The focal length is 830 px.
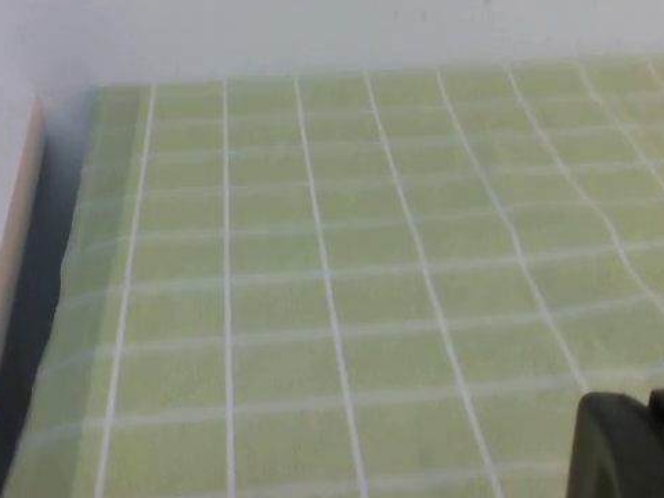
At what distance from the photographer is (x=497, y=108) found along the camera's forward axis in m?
0.57

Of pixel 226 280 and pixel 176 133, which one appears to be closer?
pixel 226 280

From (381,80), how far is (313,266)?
20.9 cm

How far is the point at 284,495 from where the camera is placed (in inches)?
12.69

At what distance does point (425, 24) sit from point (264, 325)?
280 mm

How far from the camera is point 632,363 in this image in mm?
375

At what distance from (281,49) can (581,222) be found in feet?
0.79

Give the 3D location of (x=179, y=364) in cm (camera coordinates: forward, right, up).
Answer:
(37.9, -7.0, -5.3)

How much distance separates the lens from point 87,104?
0.59m

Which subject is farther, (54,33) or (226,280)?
(54,33)

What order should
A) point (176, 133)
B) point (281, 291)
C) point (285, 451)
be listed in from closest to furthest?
point (285, 451)
point (281, 291)
point (176, 133)

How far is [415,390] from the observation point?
36.4 cm

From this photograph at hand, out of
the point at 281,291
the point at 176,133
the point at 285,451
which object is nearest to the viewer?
the point at 285,451

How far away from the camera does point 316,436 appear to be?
345mm

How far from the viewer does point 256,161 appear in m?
0.52

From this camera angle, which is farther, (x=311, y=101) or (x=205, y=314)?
(x=311, y=101)

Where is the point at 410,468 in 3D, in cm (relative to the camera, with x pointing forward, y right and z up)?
(33.2, 3.1, -8.7)

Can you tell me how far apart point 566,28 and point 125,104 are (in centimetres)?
31.3

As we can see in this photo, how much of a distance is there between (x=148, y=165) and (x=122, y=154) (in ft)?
0.08

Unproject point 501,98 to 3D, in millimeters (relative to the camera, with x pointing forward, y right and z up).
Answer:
(576, 116, 103)

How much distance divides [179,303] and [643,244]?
0.796 feet

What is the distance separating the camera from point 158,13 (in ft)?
1.81

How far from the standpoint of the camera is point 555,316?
1.317ft
